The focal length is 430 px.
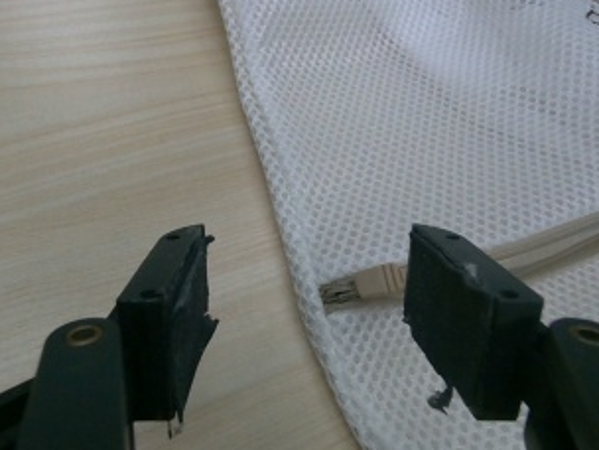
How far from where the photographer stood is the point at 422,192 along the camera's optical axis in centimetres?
18.4

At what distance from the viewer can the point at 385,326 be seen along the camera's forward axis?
0.152 m

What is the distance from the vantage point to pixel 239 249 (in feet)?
0.524

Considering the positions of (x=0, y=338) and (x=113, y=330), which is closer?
(x=113, y=330)

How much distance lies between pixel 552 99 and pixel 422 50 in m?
0.068

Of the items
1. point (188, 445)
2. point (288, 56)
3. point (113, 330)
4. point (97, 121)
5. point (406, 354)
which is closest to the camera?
point (113, 330)

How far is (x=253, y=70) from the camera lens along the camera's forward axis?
0.195 meters

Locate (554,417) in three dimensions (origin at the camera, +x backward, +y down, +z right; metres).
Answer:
(-0.063, 0.028, 0.037)

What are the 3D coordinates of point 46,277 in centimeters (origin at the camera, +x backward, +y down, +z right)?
(-13.7, 1.7, -8.4)

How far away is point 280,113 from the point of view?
0.189 m

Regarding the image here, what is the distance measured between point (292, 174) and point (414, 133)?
0.064m

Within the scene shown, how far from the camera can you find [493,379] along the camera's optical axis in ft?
0.242

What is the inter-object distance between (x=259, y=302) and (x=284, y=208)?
3.9 cm

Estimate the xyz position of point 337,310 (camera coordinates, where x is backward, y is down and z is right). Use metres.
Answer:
(-0.151, 0.030, 0.013)

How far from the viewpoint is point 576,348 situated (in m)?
0.064

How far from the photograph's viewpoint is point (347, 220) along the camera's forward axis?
0.170 metres

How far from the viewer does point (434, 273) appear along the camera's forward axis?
8.8 cm

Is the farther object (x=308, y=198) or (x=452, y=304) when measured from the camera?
(x=308, y=198)

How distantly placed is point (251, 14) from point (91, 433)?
20.1cm

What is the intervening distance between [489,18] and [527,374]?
231 millimetres

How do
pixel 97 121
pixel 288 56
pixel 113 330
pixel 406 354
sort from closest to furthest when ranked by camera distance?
pixel 113 330
pixel 406 354
pixel 97 121
pixel 288 56

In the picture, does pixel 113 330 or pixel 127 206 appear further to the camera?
pixel 127 206

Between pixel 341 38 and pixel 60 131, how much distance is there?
140 mm
